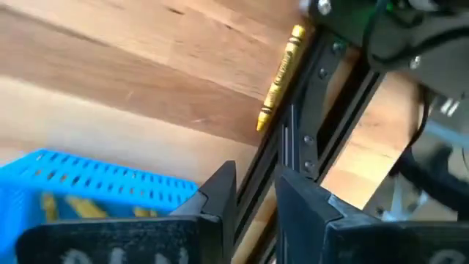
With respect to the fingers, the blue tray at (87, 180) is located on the left.
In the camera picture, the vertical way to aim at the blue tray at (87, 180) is down.
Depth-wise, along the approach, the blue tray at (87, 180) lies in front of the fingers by 1.9 inches.
